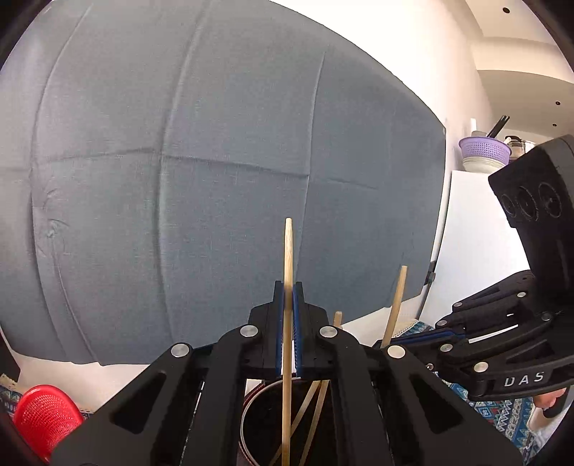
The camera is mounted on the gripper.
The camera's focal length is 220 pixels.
What's the z-distance of the surface at (x=398, y=195) from the camera (m)? -> It's roughly 0.458 m from the lens.
What's the z-distance of the surface at (x=324, y=357) from the camera (m)? -> It's roughly 0.070 m from the lens.
What's the z-distance of the surface at (x=391, y=278) from the camera (m)? -> It's roughly 0.528 m from the lens.
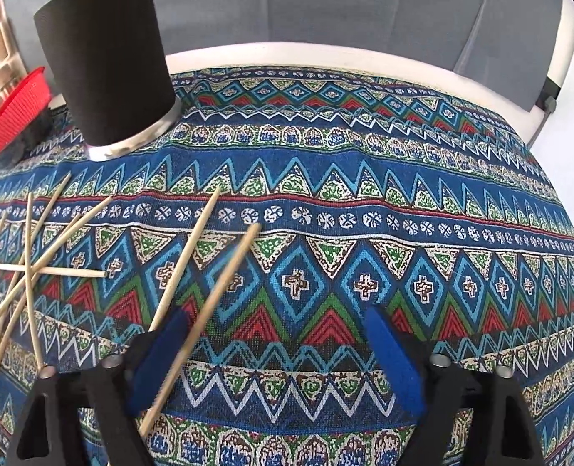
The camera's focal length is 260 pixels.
What's the z-distance of the surface at (x=88, y=79) from the camera (m)? -> It's roughly 0.125 m from the lens.
What's the z-distance of the surface at (x=374, y=405) from the camera (m)? -> It's roughly 0.094 m from the lens.
What's the z-distance of the surface at (x=353, y=391) from the camera (m)? -> It's roughly 0.099 m from the lens.
